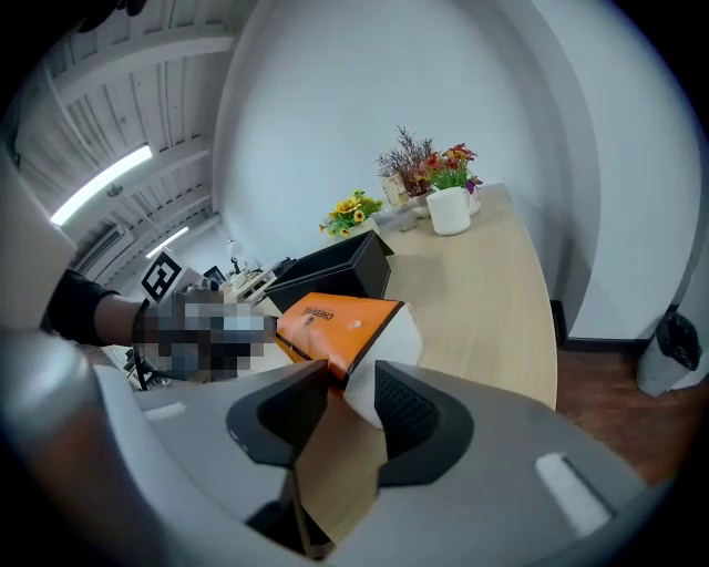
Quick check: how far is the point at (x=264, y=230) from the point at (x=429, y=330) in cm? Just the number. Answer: 271.0
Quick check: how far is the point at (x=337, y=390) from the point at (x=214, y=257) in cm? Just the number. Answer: 560.0
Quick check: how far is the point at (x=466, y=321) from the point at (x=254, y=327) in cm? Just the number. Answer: 23.7
